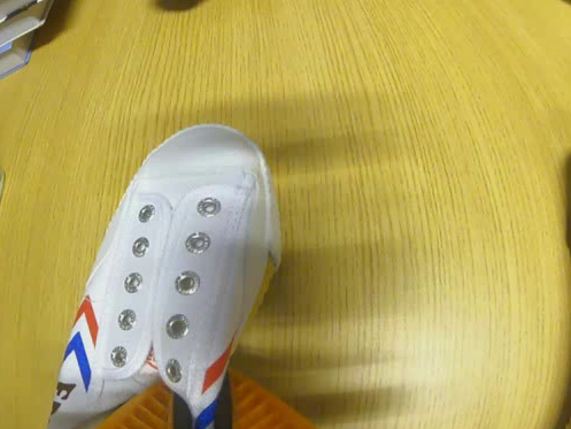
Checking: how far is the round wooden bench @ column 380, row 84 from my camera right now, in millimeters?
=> 237 millimeters
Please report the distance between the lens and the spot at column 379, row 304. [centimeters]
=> 18.4 centimeters
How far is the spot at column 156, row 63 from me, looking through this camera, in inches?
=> 10.8 inches
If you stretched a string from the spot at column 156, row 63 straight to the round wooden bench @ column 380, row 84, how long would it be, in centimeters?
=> 17.8 centimeters
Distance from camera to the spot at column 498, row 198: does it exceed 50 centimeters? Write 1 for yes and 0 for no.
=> 0
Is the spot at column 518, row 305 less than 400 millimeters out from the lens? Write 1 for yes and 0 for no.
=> 1
